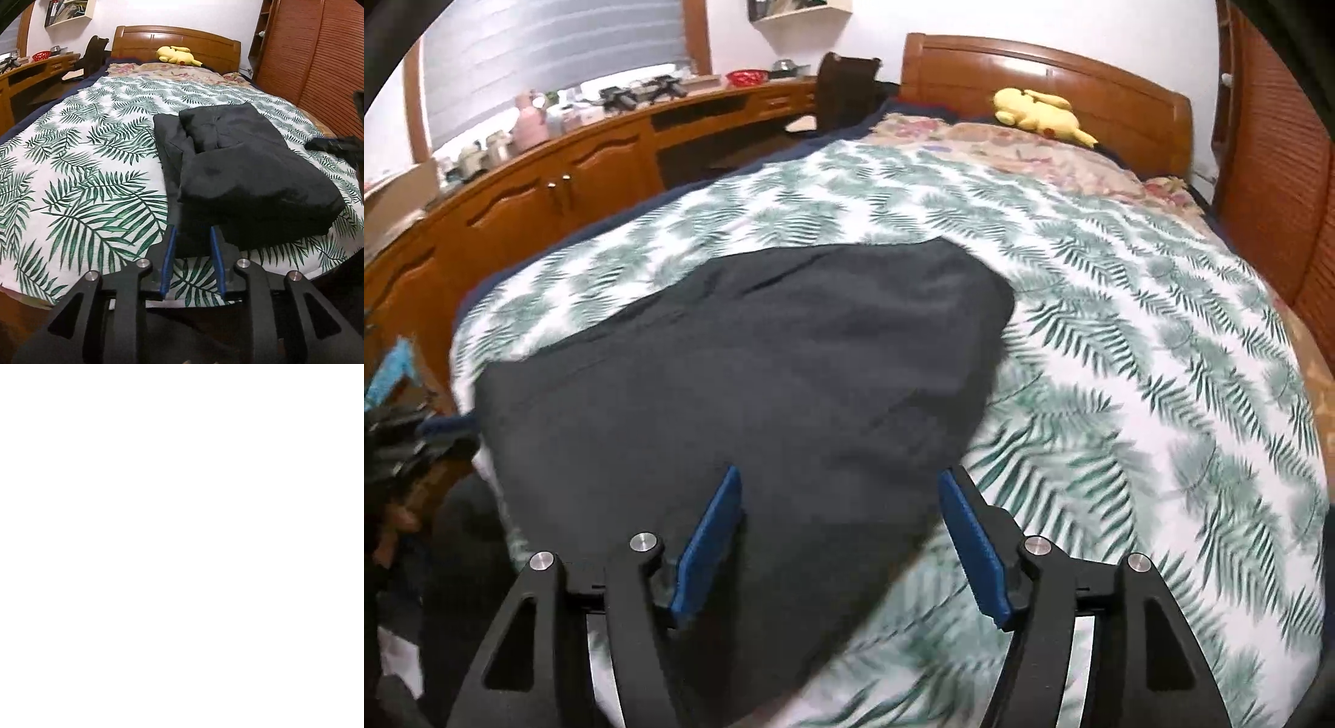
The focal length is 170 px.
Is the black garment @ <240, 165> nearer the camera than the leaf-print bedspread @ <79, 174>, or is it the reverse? The black garment
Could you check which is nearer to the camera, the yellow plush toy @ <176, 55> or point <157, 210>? Point <157, 210>
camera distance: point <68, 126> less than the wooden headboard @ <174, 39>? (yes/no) Yes
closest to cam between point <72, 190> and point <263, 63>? Point <72, 190>
